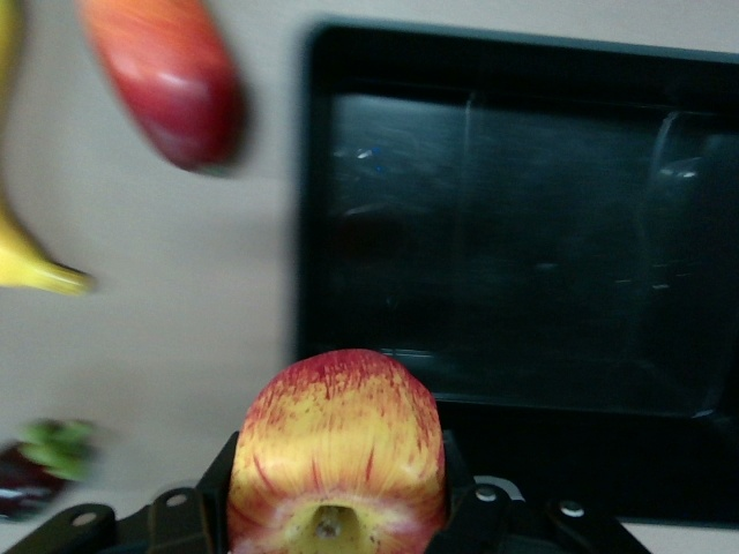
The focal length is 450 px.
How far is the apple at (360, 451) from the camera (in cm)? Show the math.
Physical size ≈ 6.1 cm
Endpoints: (236, 451), (442, 451)
Apparent size = 442 - 236 = 206 px
Depth = focal length * physical size / apparent size = 450 * 6.1 / 206 = 13.3 cm
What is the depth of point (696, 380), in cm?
33.9
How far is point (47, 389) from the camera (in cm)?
34.3
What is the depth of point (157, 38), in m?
0.218
